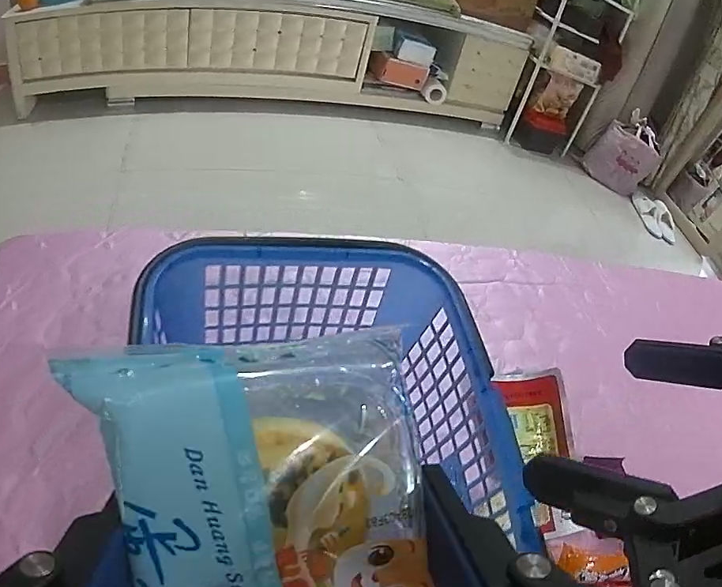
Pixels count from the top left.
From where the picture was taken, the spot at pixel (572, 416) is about 39.5 centimeters away.
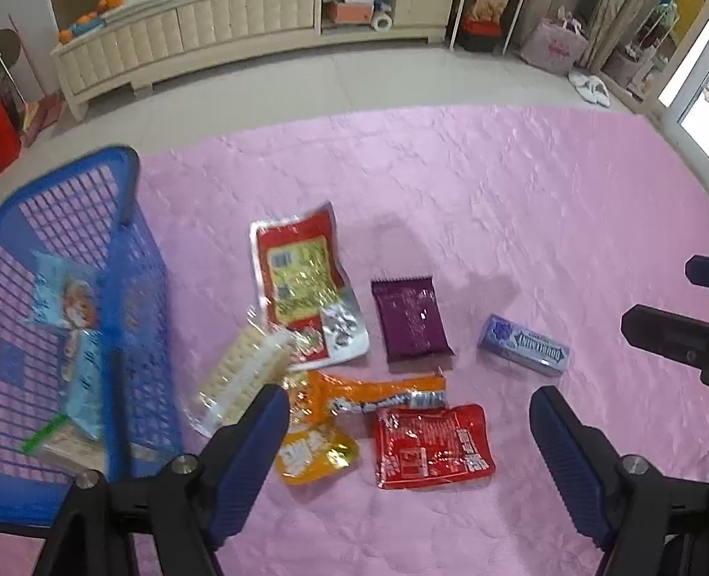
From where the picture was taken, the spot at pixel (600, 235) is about 34.9 centimeters away.
